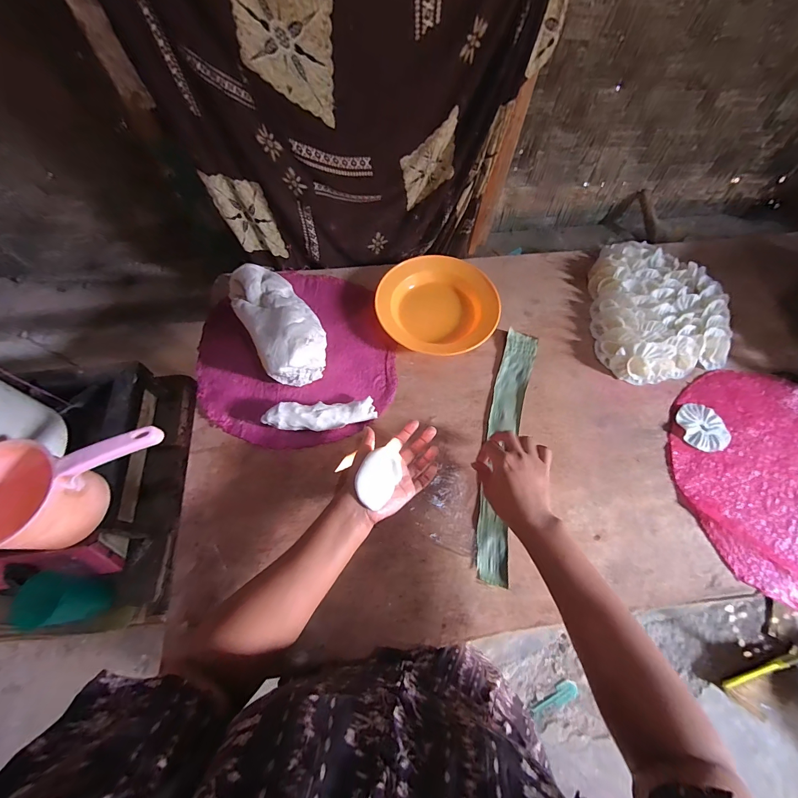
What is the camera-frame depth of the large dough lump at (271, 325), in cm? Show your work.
Edge pixels: (245, 264), (309, 384)
Physical size across the view ≈ 22.6 cm
Size in pixels = sqrt((309 - 245)^2 + (384 - 264)^2) = 136 px
Focal length ≈ 360 px
Depth = focal length * physical size / size in pixels = 360 * 22.6 / 136 = 59.8 cm
